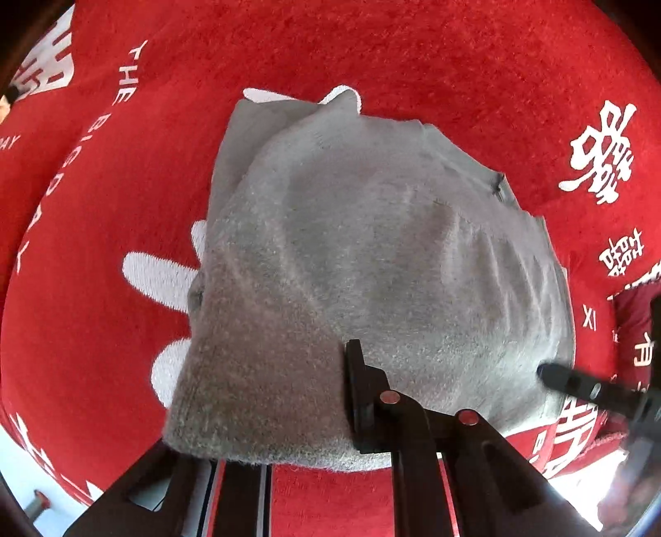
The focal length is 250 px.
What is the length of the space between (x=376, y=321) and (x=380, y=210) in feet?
0.236

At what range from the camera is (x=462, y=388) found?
152 mm

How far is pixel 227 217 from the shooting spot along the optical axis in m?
0.114

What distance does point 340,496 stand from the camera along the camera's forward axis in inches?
5.21

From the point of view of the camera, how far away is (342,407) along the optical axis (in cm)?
8.0

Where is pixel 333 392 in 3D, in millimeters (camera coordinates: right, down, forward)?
(0, 40, 86)

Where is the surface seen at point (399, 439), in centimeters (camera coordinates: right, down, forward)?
(1.9, 4.5, 6.0)

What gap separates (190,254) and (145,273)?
0.109 feet

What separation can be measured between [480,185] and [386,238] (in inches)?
7.21

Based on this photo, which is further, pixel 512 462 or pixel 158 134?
pixel 158 134

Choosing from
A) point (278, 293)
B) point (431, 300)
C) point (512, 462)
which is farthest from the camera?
point (431, 300)

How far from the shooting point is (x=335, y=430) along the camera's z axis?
7.1 cm

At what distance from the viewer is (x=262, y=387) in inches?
2.91

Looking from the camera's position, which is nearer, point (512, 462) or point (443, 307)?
point (512, 462)

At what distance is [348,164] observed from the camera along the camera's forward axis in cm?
16.4

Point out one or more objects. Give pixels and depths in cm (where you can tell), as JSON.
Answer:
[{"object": "red cloth", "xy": [413, 62]}, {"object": "grey garment", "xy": [363, 264], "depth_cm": 14.3}]

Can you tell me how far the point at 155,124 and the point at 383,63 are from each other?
216 millimetres

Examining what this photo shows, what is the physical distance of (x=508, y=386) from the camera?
0.174m
